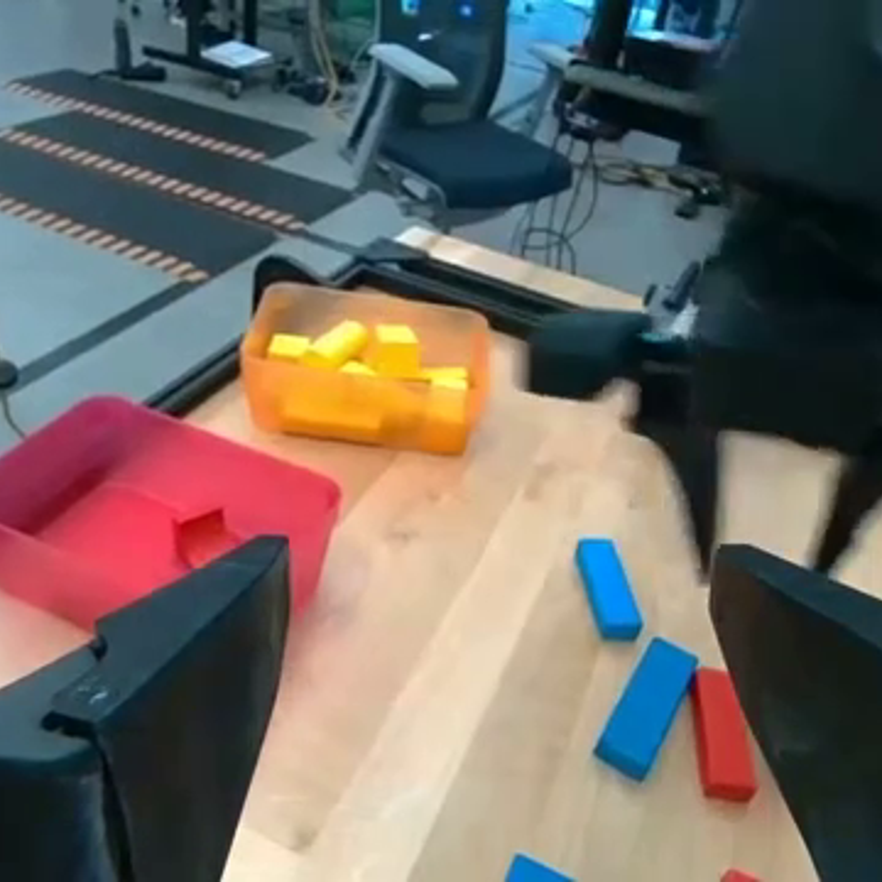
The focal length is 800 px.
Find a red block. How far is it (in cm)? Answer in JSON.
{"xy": [723, 746], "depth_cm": 43.0}
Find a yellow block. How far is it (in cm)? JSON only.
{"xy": [336, 346], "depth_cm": 63.3}
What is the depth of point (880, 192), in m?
0.19
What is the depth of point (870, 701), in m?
0.07
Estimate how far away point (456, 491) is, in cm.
58.9
